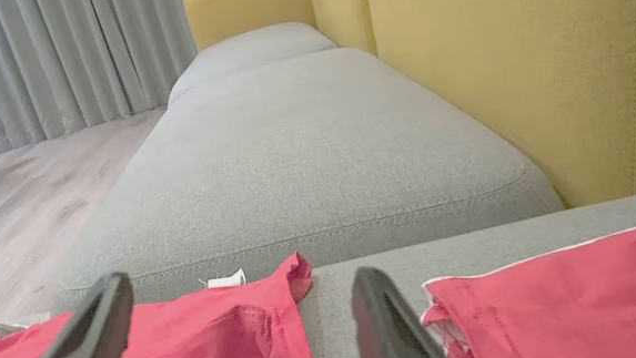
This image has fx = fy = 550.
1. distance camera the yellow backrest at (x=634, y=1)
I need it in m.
The camera is 0.486 m from the yellow backrest at (x=634, y=1).
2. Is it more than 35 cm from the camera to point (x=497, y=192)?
yep
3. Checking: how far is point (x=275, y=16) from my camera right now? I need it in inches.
The depth is 105.3 in.
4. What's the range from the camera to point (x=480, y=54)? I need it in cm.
I'd say 77.6 cm.
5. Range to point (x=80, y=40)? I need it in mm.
I'd estimate 3405 mm.
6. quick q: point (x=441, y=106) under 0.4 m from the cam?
nope
